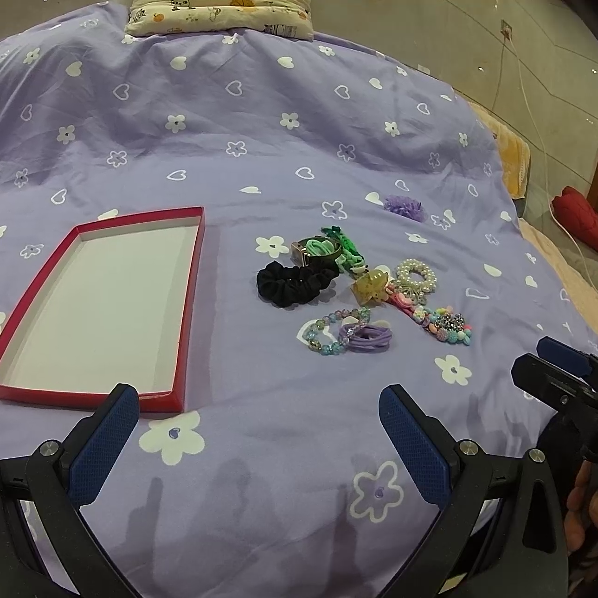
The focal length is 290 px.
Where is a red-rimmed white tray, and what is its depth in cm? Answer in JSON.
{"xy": [104, 317], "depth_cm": 26.5}
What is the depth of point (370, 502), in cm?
13.7
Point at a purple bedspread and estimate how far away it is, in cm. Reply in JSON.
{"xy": [279, 491], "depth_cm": 14.3}
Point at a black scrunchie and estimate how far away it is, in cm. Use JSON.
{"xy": [284, 286], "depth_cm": 27.8}
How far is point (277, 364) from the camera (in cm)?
22.9
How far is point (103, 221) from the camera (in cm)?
37.1
